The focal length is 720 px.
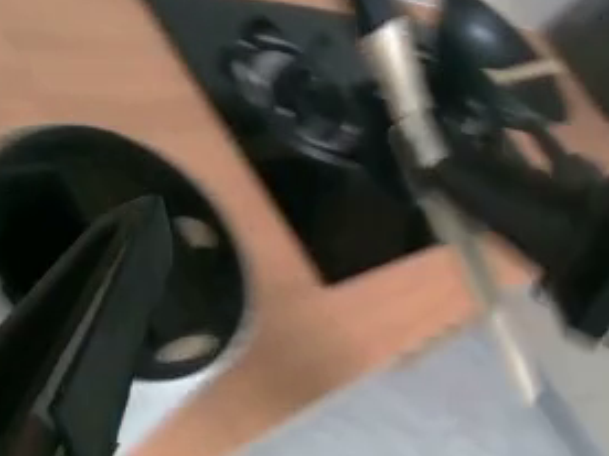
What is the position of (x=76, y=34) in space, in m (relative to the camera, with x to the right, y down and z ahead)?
(-0.211, -0.181, 0.696)

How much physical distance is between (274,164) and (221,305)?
0.448m

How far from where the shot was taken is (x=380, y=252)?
0.830 metres

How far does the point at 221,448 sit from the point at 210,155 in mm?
300

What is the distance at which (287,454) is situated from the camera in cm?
157.1

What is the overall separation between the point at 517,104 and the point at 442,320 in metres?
0.356

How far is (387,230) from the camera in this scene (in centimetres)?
86.6

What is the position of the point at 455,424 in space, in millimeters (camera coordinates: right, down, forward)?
(434, 563, 2000)

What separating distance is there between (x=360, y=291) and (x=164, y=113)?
27.0 cm

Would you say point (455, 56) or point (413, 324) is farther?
point (455, 56)

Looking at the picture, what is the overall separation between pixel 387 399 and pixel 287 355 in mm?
1276

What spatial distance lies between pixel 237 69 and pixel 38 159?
0.530 m

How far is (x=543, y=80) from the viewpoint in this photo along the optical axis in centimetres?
112.8

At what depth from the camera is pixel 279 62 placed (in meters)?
0.883

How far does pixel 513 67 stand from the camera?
1.083 meters

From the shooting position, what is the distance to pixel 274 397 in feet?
1.997

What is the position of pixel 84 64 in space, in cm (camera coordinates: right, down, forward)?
(-19.8, -14.9, 68.1)

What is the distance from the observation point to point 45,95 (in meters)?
0.629

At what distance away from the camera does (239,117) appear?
0.788m
